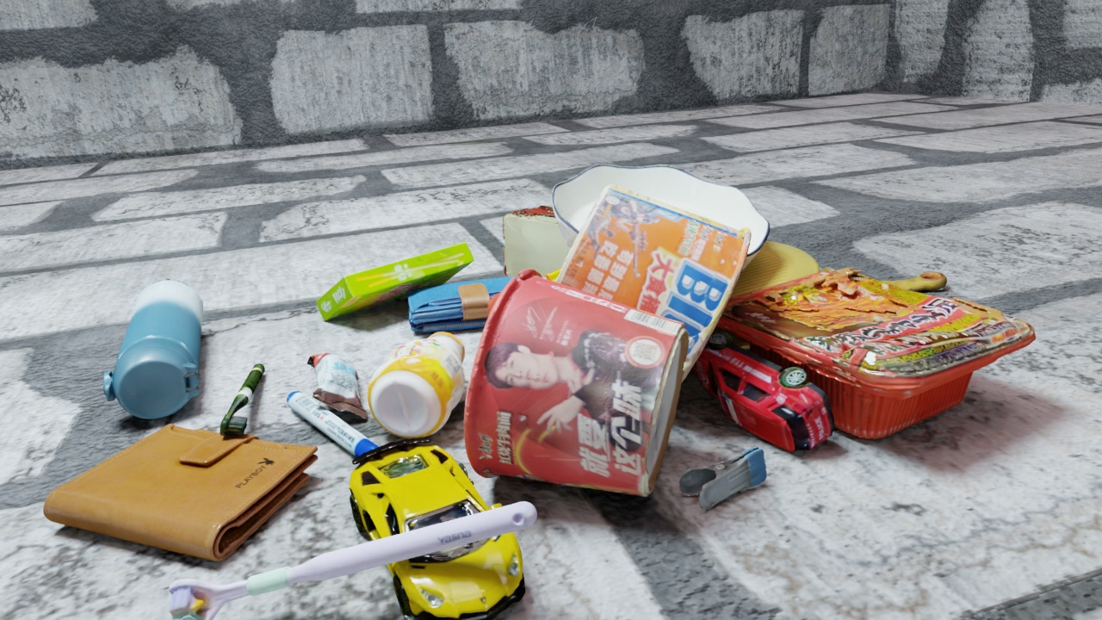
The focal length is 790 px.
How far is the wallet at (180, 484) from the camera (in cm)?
50.9
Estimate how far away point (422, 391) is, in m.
0.58
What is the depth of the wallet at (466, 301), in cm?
82.2
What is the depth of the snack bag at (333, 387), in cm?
64.8
